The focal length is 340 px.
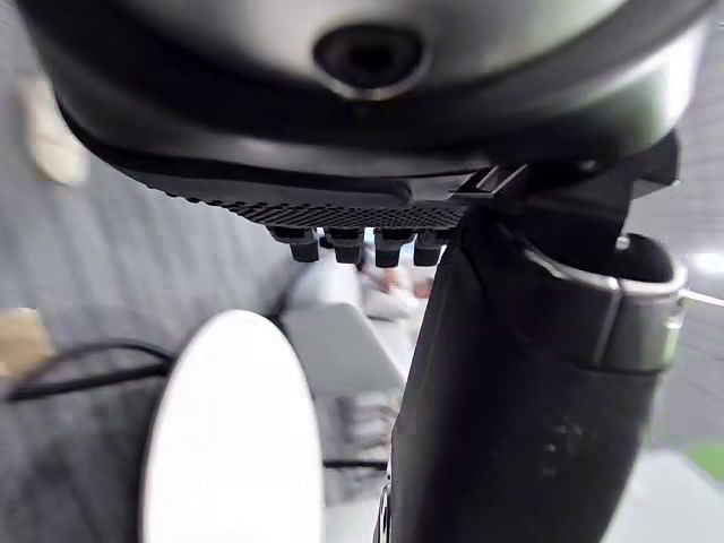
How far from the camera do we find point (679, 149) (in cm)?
4.8

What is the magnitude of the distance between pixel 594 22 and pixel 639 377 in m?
0.047

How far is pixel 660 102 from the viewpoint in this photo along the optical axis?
0.138ft

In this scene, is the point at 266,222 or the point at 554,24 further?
the point at 266,222

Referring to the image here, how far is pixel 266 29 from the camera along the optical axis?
0.115 feet

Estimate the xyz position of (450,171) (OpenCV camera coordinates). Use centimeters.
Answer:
(1.1, -1.8, 5.0)

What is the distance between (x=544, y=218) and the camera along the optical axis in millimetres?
52

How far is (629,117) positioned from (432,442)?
6.1cm

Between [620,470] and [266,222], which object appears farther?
[266,222]

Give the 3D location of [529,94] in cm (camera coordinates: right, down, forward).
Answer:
(1.9, -2.5, 4.2)

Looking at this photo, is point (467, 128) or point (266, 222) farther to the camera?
point (266, 222)

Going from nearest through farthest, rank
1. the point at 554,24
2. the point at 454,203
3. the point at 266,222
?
the point at 554,24, the point at 454,203, the point at 266,222

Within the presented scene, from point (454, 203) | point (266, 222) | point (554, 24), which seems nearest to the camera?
point (554, 24)

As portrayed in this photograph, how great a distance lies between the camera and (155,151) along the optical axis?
0.050 meters

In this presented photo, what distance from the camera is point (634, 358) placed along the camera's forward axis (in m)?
0.049

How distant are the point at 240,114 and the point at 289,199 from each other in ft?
0.081

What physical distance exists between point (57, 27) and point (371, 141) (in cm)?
3.8

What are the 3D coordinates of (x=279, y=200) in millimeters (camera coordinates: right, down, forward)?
(-19, -18, 68)

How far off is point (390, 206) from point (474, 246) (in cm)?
1.8

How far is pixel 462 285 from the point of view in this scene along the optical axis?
0.198ft

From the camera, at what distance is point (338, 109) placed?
0.144ft

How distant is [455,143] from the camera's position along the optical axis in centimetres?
4.6

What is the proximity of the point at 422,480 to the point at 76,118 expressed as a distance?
0.084 m
